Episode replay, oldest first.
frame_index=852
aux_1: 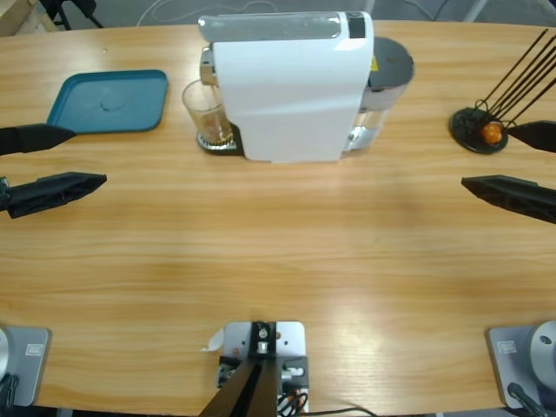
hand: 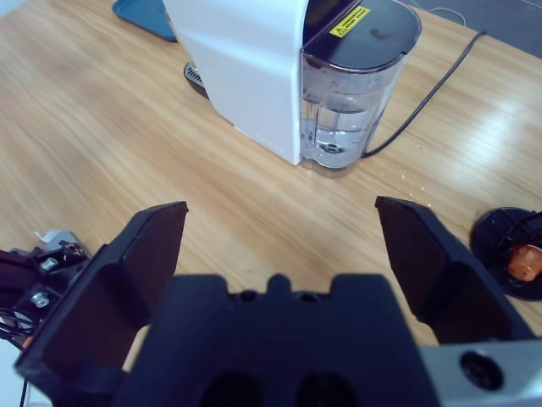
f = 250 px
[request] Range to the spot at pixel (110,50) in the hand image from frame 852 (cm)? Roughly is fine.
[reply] roughly 50 centimeters
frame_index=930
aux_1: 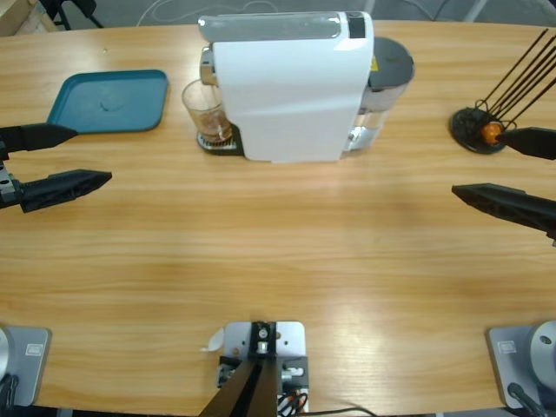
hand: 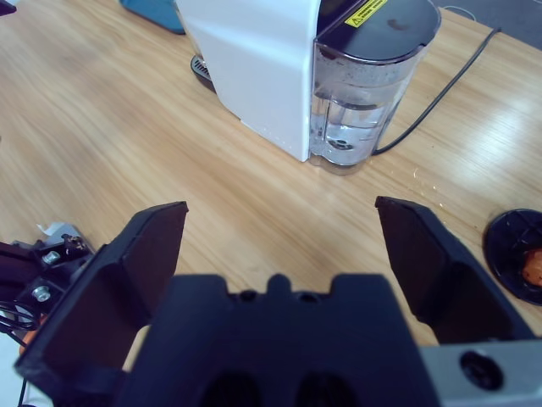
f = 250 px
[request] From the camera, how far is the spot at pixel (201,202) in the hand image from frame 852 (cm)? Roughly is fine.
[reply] roughly 35 centimeters
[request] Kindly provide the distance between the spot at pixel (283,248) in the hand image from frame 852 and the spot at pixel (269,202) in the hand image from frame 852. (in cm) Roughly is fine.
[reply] roughly 7 centimeters
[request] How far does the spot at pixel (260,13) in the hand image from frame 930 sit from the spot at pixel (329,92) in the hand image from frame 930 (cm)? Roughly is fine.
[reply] roughly 9 centimeters
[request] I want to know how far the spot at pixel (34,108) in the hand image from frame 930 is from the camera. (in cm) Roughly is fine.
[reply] roughly 44 centimeters
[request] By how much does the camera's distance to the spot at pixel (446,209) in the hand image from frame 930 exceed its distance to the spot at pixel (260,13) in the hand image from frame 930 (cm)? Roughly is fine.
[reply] roughly 10 centimeters
